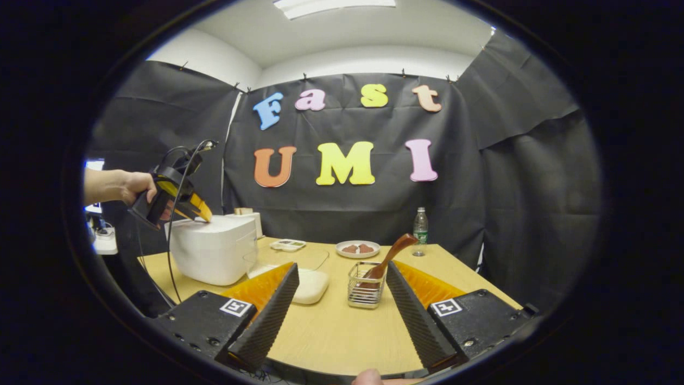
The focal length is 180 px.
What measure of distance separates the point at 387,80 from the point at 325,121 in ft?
2.08

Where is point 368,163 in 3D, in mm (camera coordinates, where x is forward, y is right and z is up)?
(1005, 156, 194)

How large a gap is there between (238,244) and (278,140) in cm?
89.9

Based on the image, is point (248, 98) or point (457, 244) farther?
point (248, 98)

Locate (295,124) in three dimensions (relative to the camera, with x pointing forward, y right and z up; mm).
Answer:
(1073, -318, 534)

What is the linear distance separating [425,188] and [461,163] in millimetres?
326

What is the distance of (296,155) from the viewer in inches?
41.84

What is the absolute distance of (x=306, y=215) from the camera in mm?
1023

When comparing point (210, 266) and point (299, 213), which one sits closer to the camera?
point (210, 266)

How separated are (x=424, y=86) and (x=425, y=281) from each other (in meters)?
1.45

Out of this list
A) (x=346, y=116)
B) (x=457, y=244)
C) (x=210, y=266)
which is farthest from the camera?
(x=346, y=116)

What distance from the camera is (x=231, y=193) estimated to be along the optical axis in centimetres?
105.7

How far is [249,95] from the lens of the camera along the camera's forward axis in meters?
1.13

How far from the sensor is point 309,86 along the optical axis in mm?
1103

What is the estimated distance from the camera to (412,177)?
0.95 meters

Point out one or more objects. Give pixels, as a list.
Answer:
- wooden spoon (388,258)

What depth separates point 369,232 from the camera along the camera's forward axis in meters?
0.96

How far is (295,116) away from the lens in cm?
107.8
